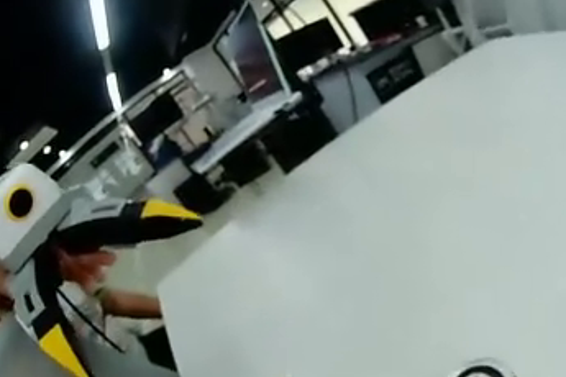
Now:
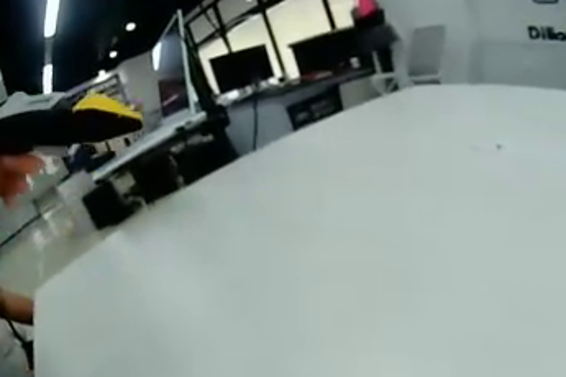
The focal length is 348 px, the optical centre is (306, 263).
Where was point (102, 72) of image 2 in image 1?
[167, 71]
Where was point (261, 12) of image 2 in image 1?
out of view
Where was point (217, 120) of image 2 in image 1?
[312, 98]
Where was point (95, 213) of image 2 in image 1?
[190, 203]
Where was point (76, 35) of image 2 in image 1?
[136, 40]
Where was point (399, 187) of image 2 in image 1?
[518, 149]
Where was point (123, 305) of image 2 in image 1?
[266, 294]
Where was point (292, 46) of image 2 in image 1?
[354, 14]
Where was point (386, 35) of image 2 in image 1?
out of view
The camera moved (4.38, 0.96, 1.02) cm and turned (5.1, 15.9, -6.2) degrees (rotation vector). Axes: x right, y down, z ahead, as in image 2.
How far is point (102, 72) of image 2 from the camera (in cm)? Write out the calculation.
Same point in image 1: (167, 71)
Lens distortion: too large to triangulate
Depth ≈ 372.5 cm
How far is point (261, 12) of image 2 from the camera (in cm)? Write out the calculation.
Same point in image 1: out of view, so can't triangulate
Depth ≈ 311.9 cm
